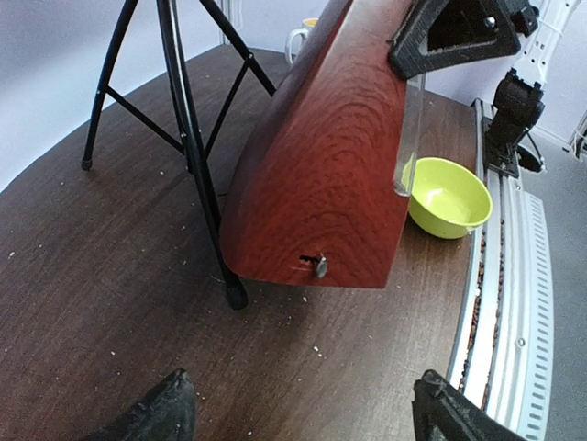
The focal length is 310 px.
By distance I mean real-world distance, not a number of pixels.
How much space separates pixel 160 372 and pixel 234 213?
0.18m

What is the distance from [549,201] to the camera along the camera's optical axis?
0.41m

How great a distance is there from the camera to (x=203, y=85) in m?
0.58

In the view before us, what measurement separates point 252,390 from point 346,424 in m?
0.08

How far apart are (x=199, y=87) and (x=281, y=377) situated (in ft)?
1.85

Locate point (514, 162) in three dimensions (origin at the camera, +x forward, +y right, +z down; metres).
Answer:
(0.455, 0.380, -0.121)

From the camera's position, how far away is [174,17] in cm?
19.8

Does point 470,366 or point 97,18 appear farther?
point 97,18

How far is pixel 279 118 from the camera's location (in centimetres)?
15.1

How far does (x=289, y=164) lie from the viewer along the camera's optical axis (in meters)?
0.15

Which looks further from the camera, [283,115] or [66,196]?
[66,196]

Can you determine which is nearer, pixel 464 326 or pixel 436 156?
pixel 464 326

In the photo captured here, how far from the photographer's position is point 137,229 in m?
0.33

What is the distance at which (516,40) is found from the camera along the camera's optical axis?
12.3 cm

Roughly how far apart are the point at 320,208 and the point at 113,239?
285 millimetres

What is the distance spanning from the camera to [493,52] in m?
0.13

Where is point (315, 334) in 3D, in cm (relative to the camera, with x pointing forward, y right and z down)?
(27.1, 1.3, 9.5)
